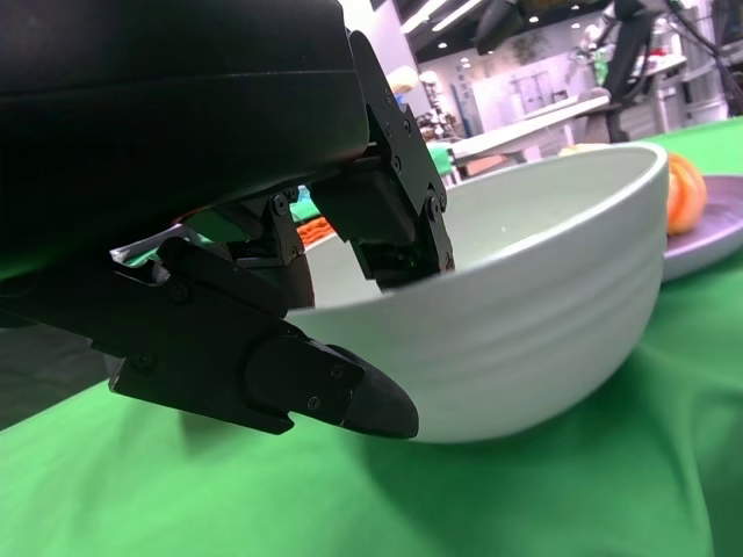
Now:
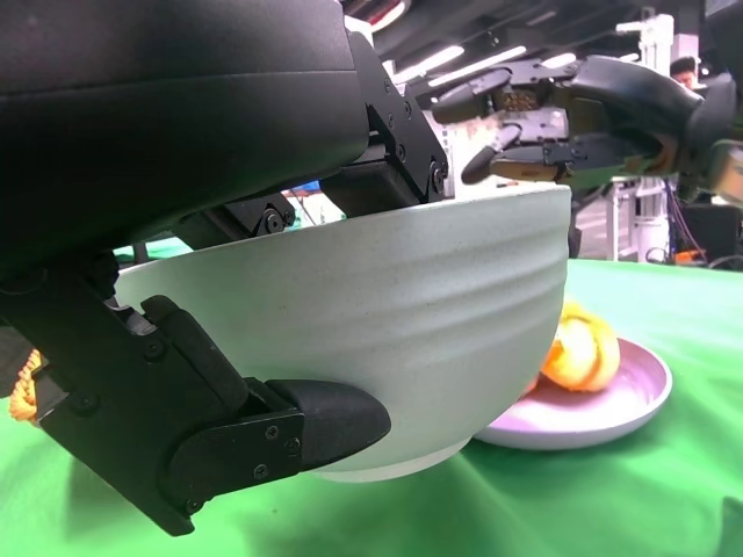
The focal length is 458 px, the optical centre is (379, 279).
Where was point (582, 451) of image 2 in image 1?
[684, 281]
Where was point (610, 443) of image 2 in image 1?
[714, 267]
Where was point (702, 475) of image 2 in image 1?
out of view
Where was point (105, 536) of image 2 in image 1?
[221, 450]
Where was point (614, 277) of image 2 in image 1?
[678, 143]
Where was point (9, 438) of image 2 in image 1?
[120, 403]
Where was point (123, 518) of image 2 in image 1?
[234, 434]
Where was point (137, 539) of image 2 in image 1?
[251, 446]
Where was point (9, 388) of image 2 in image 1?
hidden
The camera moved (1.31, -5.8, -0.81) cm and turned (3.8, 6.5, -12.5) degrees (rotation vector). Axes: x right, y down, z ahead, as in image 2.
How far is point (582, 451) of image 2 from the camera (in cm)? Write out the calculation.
In image 1: (684, 281)
Lens distortion: small
Corrected for the turn = (684, 281) rotated by (-3.8, -6.5, 12.5) degrees = (606, 367)
Shift in y = 367 - 451 = -84 px
Pixels from centre = 367 - 279 = 88 px
Depth = (focal length × move down - pixels from centre × move ahead) / shift = (458 × (-5.8) - 88 × (-0.81)) / (-84) = (-2656.4 - (-71.28)) / (-84) = -2585.12 / (-84) = 30.8 cm
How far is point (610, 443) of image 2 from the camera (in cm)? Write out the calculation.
In image 1: (714, 267)
Lens distortion: small
Corrected for the turn = (714, 267) rotated by (-3.8, -6.5, 12.5) degrees = (634, 360)
Shift in y = 360 - 443 = -83 px
Pixels from centre = 360 - 279 = 81 px
Depth = (focal length × move down - pixels from centre × move ahead) / shift = (458 × (-5.8) - 81 × (-0.81)) / (-83) = (-2656.4 - (-65.61)) / (-83) = -2590.79 / (-83) = 31.2 cm
